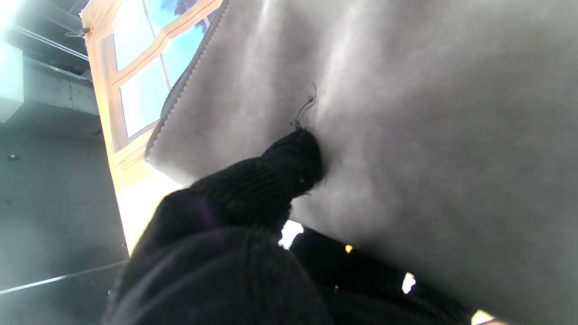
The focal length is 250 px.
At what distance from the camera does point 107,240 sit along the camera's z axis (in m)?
2.21

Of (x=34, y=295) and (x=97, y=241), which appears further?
(x=97, y=241)

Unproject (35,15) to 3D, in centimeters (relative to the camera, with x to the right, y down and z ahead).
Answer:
(-213.2, -126.0, 202.7)

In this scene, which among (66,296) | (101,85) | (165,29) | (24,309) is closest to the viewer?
(165,29)

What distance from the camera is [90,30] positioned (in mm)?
1014

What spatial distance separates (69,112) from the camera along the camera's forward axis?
2.26 metres

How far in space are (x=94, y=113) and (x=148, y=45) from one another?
2.17 meters

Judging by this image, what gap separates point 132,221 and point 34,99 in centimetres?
217.9

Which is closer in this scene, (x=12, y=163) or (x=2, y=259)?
(x=2, y=259)

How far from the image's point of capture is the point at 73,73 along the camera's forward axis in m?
2.52

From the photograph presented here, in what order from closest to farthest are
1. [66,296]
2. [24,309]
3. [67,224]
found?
[24,309]
[66,296]
[67,224]

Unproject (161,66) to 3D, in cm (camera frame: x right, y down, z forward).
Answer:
(-41.2, -32.3, 80.1)

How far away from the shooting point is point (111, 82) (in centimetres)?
89.8

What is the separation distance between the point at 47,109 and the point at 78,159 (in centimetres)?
47.9

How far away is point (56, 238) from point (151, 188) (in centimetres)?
191.4

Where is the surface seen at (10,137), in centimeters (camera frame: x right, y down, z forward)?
(-222.7, -21.6, 193.4)

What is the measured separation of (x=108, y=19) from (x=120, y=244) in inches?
80.50

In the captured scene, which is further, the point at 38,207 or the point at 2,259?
the point at 38,207

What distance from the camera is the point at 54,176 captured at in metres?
2.07

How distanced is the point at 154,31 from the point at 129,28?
0.14 meters

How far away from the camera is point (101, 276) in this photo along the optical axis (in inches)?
81.23

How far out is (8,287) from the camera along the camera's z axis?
5.141ft

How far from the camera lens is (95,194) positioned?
2266 mm
